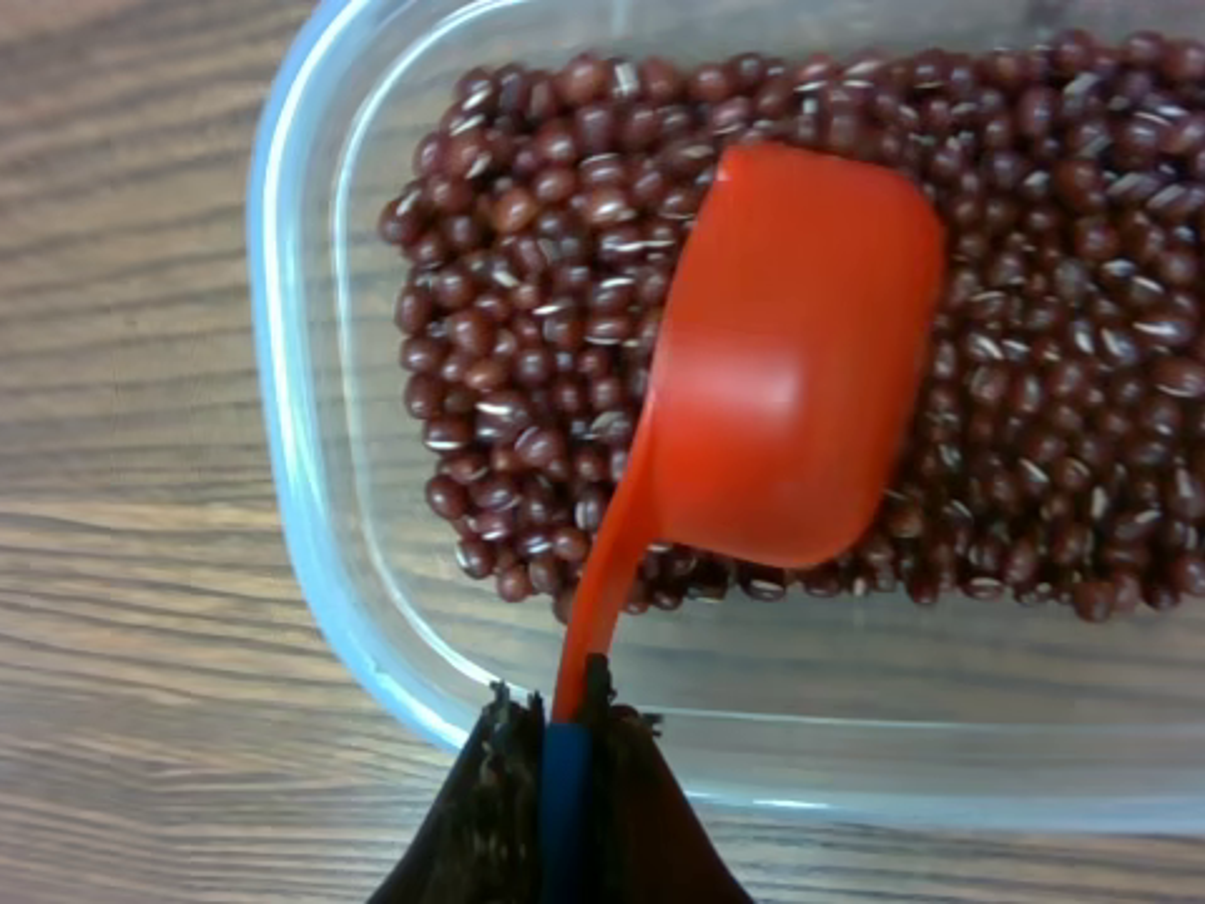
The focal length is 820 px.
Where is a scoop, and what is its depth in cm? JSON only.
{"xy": [789, 350], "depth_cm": 11.2}
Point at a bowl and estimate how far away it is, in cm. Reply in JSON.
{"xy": [970, 714], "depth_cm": 17.4}
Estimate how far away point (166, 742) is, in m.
0.22
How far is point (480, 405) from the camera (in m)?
0.15
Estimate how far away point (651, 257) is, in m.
0.14
